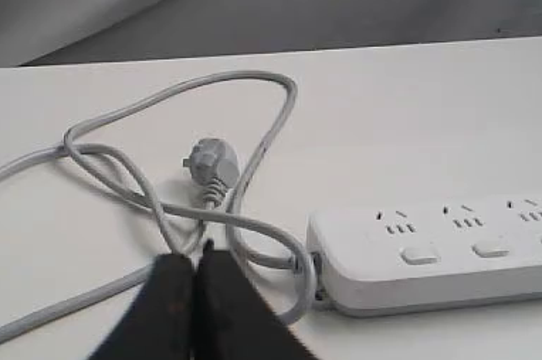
Measured from the fingertips, the power strip at 483,252 is 30.2 centimetres away.
